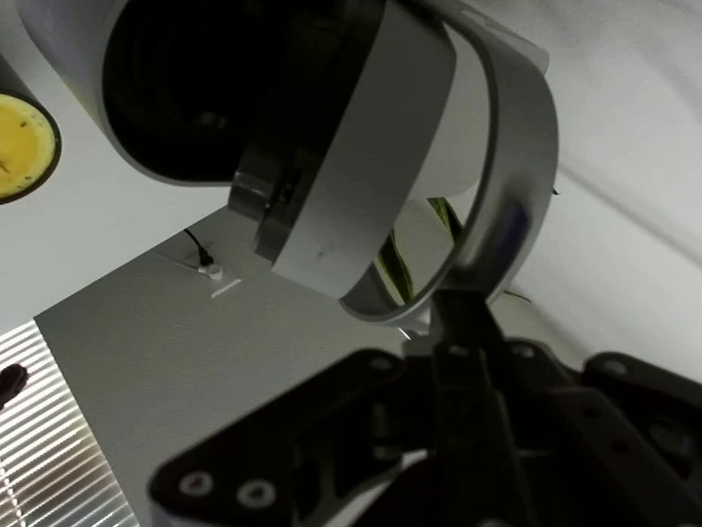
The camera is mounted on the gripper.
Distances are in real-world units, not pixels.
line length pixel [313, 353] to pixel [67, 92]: 0.694m
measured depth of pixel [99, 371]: 1.060m
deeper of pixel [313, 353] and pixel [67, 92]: pixel [313, 353]
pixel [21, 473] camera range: 1.031m
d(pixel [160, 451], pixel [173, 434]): 0.036m
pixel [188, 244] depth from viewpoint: 1.154m
